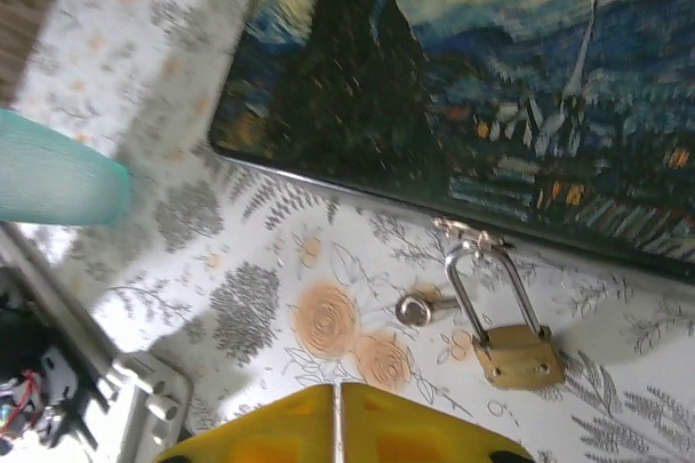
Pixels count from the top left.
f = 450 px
Q1. to point at the starry-night box located at column 512, row 87 how must the gripper move in left right and up down
A1. 51 mm to the right and 56 mm up, then it's aligned.

Q2. sideways offset the small brass padlock located at column 518, row 356 vs gripper
A2. For the small brass padlock located at column 518, row 356: 71 mm to the right.

Q3. Left or right: which way must the jaws travel to line up with the teal cup located at column 39, row 166?
A3. Should be left.

Q4. Determine how far the end effector tips are from the hasp located at column 466, row 233.
A4. It measures 69 mm.

Q5. Would you say the small silver key located at column 421, row 306 is left or right of the gripper?
A5. I'm going with right.

